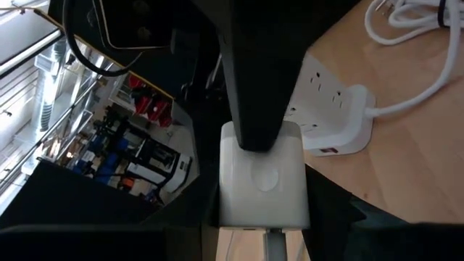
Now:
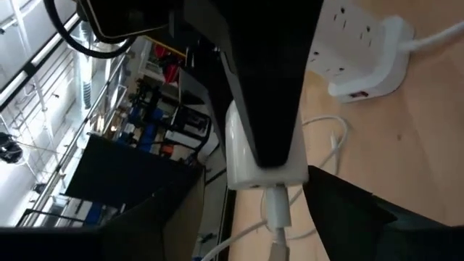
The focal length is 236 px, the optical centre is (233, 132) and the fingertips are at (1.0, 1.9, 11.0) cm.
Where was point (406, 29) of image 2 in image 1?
[369, 97]
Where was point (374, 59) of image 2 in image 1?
[343, 119]
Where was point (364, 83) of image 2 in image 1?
[334, 141]
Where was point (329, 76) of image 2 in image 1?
[303, 130]
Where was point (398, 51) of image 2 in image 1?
[364, 115]
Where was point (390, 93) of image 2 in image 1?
[357, 152]
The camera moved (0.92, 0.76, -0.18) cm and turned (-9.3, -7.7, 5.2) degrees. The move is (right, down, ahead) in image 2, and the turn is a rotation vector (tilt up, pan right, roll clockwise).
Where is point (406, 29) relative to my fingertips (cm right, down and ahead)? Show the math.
Match in image 1: (369, 97)
Lens distortion: small, but the point shifts too little to triangulate reliably
Depth by eye ≈ 23.5 cm
Right of the camera ≈ 17.5 cm
Down from the camera ≈ -10.5 cm
From the fingertips = (right, down, depth) - fingertips = (17.5, -10.5, 23.5) - (1.0, 1.9, 11.0) = (16.5, -12.4, 12.5) cm
If I closed now, would that point be between the fingertips? no
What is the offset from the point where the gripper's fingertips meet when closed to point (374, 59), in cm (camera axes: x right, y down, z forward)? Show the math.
Match in image 1: (343, 119)
Lens distortion: small, but the point shifts too little to triangulate reliably
Depth by eye ≈ 23.4 cm
Right of the camera ≈ 14.2 cm
Down from the camera ≈ -7.4 cm
From the fingertips = (right, down, depth) - fingertips = (14.2, -7.4, 23.4) - (1.0, 1.9, 11.0) = (13.2, -9.3, 12.4) cm
If I closed now, would that point be between the fingertips? no
